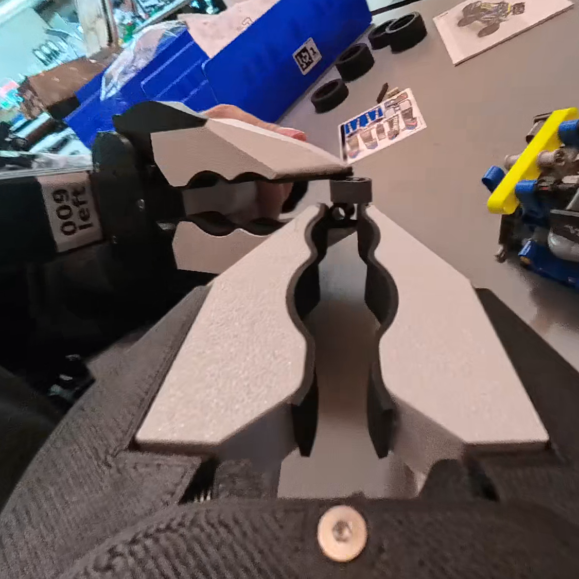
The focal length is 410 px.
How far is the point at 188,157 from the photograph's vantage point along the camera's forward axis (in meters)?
0.180

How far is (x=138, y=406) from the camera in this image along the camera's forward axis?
7.5 centimetres

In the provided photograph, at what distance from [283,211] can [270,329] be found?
0.659ft

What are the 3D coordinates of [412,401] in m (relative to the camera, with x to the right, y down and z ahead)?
(0.021, 0.018, 0.069)

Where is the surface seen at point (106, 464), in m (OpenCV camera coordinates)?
(-0.026, 0.024, 0.068)

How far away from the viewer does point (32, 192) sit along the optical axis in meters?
0.209

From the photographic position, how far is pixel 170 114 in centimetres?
17.8

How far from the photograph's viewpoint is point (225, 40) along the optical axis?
2.015 ft

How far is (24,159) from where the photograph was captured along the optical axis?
1.112 metres

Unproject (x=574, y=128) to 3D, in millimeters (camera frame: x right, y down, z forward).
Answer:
(108, -61, 137)

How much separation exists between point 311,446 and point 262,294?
0.436 feet

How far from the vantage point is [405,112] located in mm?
344

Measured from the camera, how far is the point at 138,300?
36.5 centimetres

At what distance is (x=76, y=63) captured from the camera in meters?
1.542

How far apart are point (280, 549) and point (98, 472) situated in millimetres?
30
